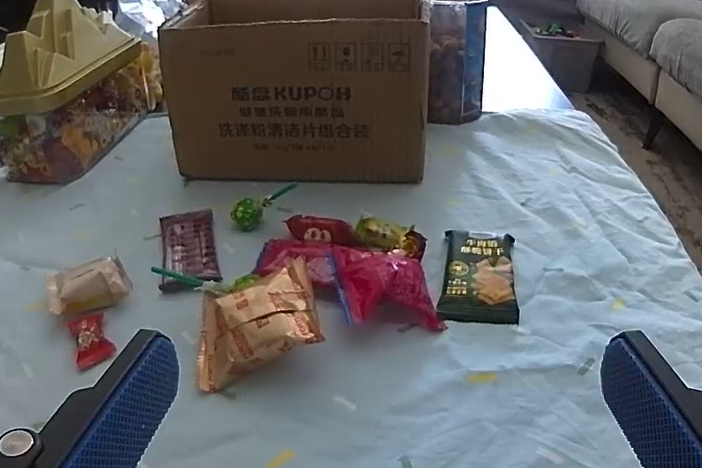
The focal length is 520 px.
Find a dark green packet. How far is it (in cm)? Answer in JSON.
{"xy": [477, 269], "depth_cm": 34.4}
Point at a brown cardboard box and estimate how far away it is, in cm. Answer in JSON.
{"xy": [287, 84], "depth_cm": 41.5}
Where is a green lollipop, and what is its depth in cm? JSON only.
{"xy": [249, 209], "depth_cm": 39.3}
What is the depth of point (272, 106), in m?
0.427
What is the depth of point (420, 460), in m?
0.226
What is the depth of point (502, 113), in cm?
58.3
